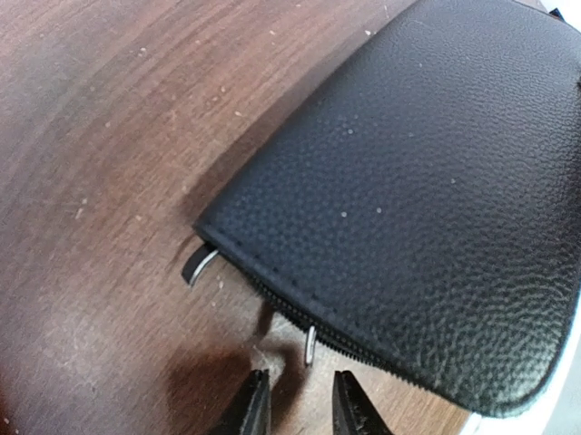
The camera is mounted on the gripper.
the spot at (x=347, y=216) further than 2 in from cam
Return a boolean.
true
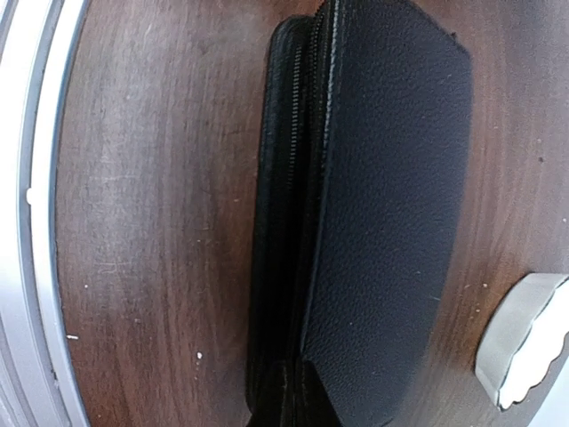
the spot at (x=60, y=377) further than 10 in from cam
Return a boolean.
false
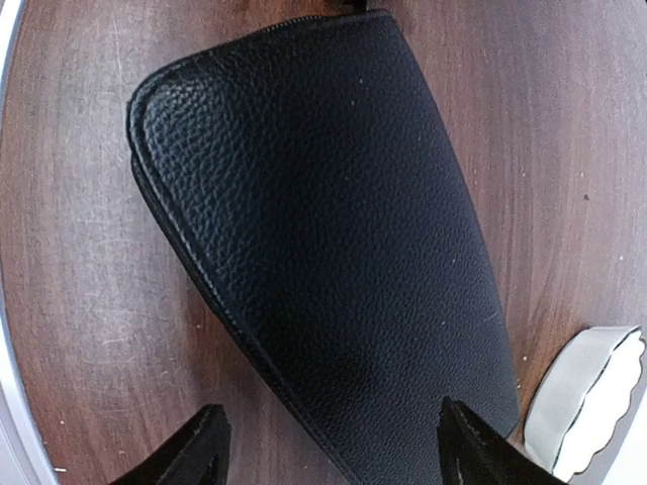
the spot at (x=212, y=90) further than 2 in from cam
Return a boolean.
true
